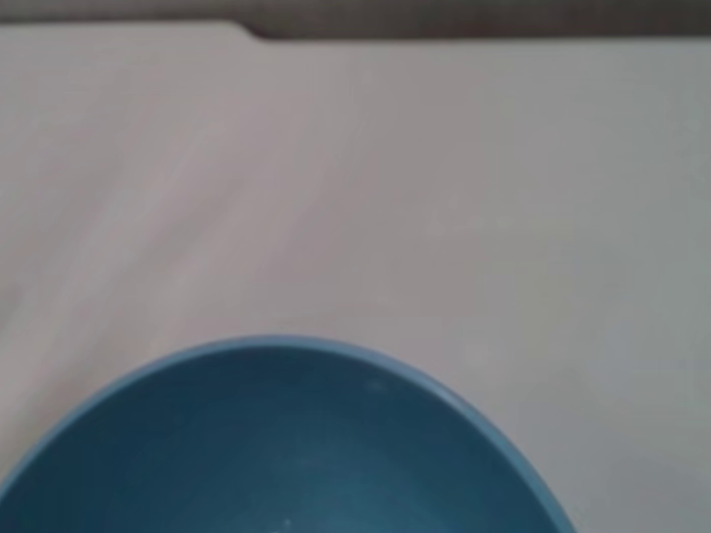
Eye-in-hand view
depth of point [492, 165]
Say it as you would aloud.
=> Forty-one centimetres
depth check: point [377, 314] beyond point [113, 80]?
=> No
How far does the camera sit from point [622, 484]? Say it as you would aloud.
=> Thirty centimetres
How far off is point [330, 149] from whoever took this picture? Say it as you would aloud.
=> Forty-five centimetres
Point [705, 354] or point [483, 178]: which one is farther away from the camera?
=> Point [483, 178]
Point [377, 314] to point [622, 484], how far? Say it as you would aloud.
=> Thirteen centimetres
